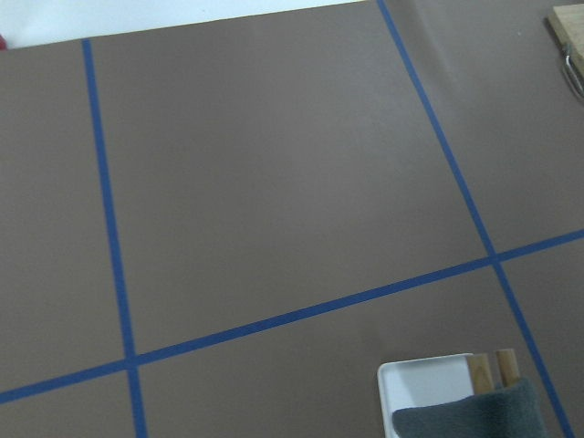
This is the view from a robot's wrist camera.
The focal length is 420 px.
camera range to pixel 242,23:
551 mm.
camera range to pixel 480,33:
595 mm.
camera range to pixel 305,122:
512 mm.
camera range to pixel 46,172:
451 mm.
camera range to pixel 312,70:
539 mm.
camera range to pixel 464,255:
479 mm.
measured depth of pixel 67,132:
469 mm.
